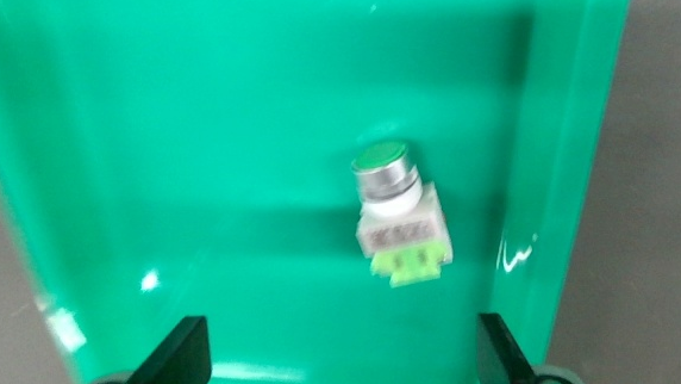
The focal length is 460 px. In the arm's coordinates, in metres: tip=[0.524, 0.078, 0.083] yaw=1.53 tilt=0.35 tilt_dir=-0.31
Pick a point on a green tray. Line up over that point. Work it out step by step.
Green tray: pixel (205, 43)
Going straight down, the gripper lands at: (363, 248)
Gap right in the picture: about -0.073 m
Gap up in the picture: about 0.092 m
Picture right, in the arm's axes = (cos(yaw), sin(yaw)) = (cos(1.53), sin(1.53)) = (0.041, 0.999)
Picture up, in the arm's axes = (-sin(yaw), cos(yaw)) = (-0.999, 0.041)
Move = gap right * picture right + gap up * picture up = -0.073 * (0.041, 0.999) + 0.092 * (-0.999, 0.041) = (-0.095, -0.069) m
Target = tip + move = (0.524, 0.078) + (-0.095, -0.069) = (0.429, 0.009) m
Distance to move = sqrt((-0.095)^2 + (-0.069)^2) = 0.117 m
Already lined up (within 0.02 m)? 0.117 >= 0.02, so no
